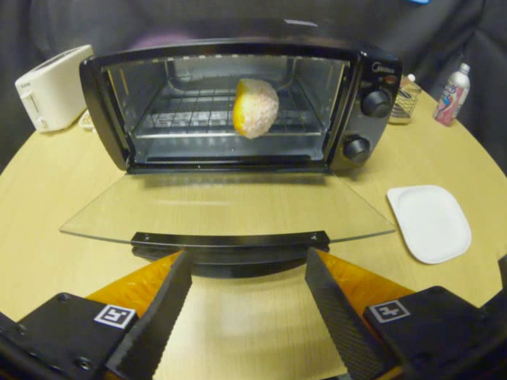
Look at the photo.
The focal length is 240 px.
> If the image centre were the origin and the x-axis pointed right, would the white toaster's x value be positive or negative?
Negative
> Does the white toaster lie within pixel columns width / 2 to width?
No
